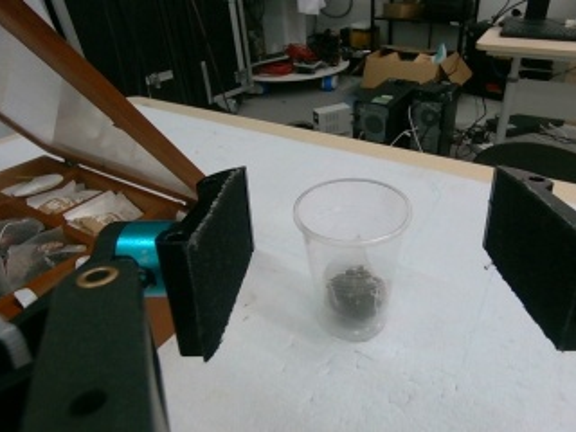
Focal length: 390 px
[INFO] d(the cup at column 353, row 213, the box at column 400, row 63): 246.8 cm
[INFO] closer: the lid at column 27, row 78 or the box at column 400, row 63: the lid
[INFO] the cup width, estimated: 5.4 cm
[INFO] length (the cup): 10.5 cm
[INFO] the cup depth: 26.2 cm
